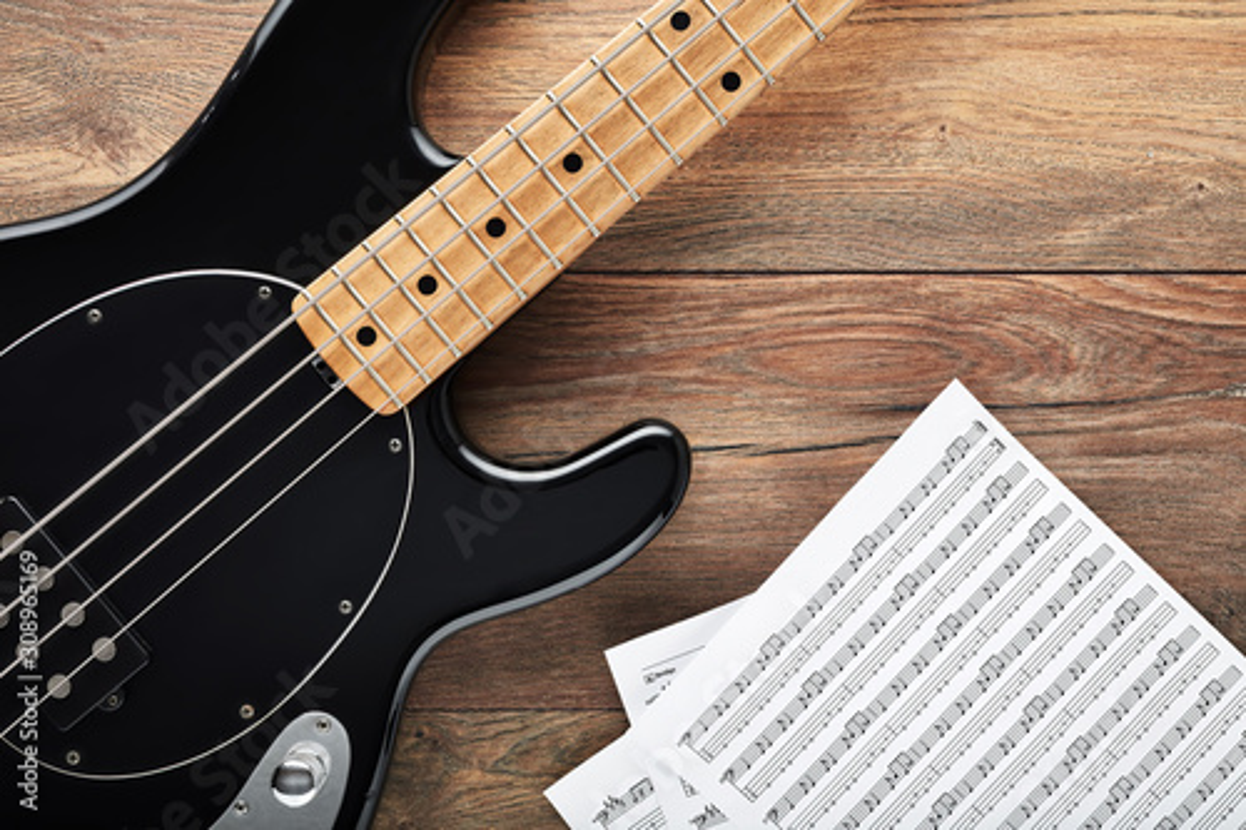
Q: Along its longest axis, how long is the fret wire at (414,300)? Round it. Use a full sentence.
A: The longest side of the fret wire at (414,300) is approximately 6 cm.
